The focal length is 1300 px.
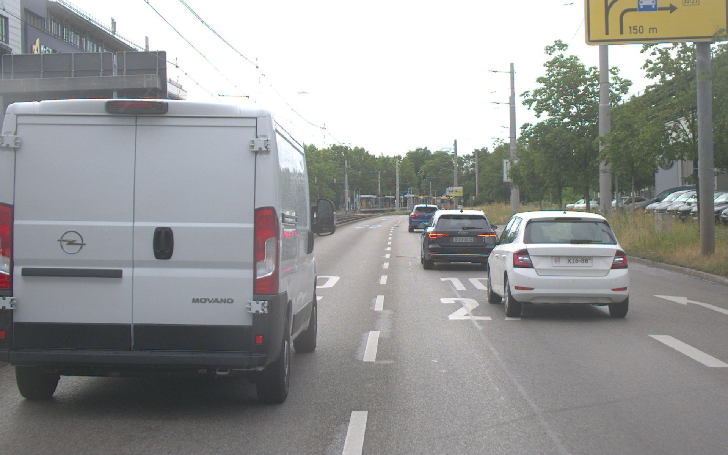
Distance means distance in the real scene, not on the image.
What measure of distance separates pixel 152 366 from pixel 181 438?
50cm

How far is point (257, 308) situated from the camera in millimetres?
8157

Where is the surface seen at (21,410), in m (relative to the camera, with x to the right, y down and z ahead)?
(-2.32, 1.27, 8.87)

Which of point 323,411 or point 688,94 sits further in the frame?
point 688,94

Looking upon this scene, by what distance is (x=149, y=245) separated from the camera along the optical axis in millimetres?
8226

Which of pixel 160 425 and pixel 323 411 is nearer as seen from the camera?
pixel 160 425

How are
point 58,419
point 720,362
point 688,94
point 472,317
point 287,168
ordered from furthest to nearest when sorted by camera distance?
point 688,94 > point 472,317 > point 720,362 > point 287,168 > point 58,419

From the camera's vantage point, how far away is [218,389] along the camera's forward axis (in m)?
8.37

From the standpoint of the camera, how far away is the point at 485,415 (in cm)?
933

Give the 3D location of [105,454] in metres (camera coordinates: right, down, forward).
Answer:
(-1.55, 1.39, 7.85)

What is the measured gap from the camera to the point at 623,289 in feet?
54.3

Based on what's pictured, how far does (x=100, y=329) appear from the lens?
8.30 meters

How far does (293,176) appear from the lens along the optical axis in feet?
31.9

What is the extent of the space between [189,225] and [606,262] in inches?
366

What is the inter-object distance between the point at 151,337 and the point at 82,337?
0.44 metres

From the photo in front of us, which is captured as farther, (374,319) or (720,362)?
(374,319)

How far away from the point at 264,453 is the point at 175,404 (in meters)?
0.87

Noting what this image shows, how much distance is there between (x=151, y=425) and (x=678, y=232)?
2916cm

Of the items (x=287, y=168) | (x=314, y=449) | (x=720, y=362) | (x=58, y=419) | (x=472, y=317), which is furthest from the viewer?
(x=472, y=317)

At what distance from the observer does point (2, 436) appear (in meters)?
8.24

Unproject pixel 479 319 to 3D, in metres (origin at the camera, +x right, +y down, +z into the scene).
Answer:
(1.55, 1.25, 17.05)

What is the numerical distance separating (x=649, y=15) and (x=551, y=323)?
1464cm

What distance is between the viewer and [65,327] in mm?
8274
